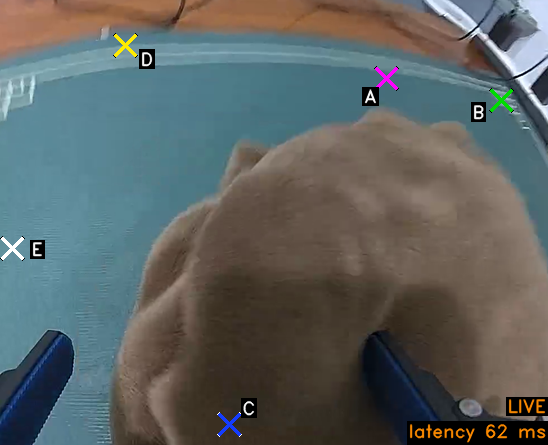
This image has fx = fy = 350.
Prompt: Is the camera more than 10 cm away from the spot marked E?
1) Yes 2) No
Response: 1

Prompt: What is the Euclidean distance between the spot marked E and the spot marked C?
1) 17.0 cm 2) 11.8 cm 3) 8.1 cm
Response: 1

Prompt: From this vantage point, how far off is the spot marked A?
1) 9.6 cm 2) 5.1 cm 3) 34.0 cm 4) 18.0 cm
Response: 3

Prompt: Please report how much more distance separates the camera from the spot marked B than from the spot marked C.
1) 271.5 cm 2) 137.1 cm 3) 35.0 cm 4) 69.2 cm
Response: 3

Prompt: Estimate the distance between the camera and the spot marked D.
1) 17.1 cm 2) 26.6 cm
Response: 2

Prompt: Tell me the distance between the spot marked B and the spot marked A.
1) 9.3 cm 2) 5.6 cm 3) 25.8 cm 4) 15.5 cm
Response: 3

